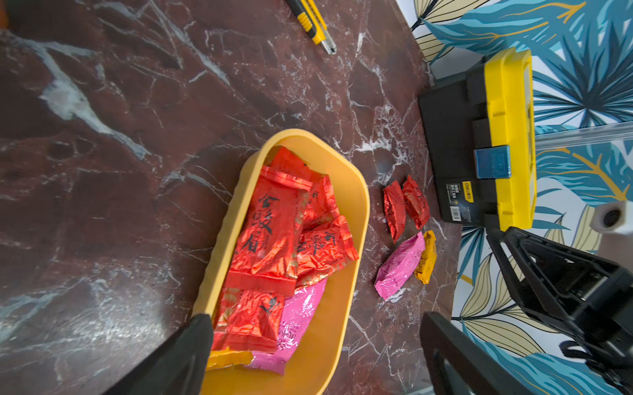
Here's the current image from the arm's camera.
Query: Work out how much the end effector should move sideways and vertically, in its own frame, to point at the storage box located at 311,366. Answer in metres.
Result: Left: 0.005 metres / down: 0.185 metres.
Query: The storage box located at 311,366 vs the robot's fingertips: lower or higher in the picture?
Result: Lower.
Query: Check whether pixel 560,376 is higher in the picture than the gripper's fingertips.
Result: No.
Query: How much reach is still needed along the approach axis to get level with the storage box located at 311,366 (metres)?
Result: Approx. 0.079 metres.
